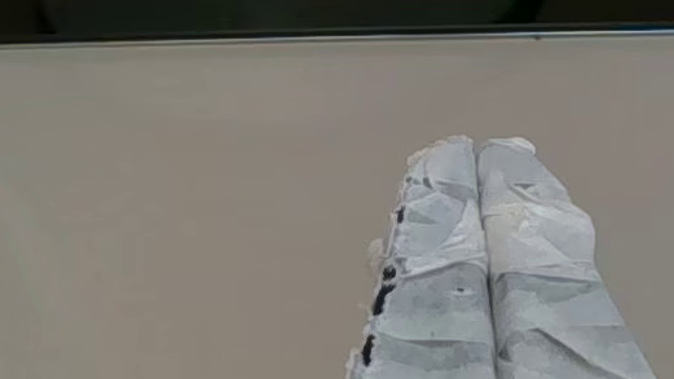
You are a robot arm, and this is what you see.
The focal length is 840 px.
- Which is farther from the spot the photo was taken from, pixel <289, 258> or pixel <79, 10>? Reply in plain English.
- I'd go with pixel <79, 10>.
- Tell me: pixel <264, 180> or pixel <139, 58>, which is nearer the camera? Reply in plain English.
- It looks like pixel <264, 180> is nearer.
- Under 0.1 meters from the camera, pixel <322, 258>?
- No.
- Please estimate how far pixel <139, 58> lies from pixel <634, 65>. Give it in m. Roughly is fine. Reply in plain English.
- Straight line: 0.19 meters.
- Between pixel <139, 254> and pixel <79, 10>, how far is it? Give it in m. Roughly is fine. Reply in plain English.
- Close to 0.14 meters.
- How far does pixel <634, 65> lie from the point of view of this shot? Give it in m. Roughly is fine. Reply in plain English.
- Estimated at 0.31 meters.
